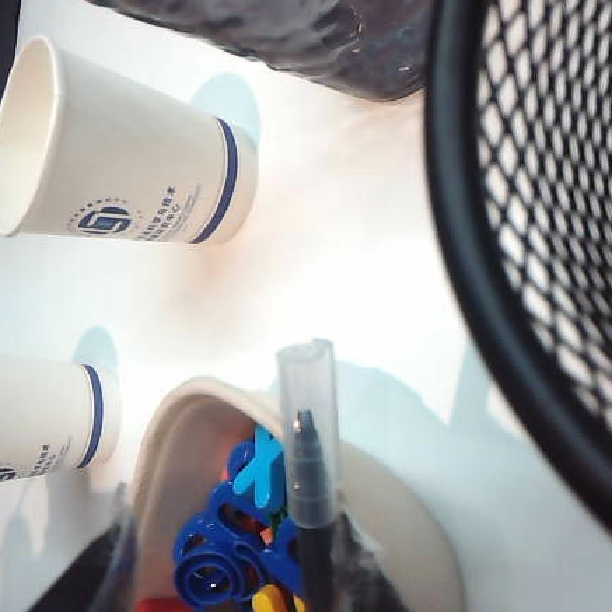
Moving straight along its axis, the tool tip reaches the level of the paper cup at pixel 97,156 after 13.9 centimetres.
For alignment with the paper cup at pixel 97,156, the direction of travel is left.
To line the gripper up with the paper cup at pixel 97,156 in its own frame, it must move 0.4 centimetres up.
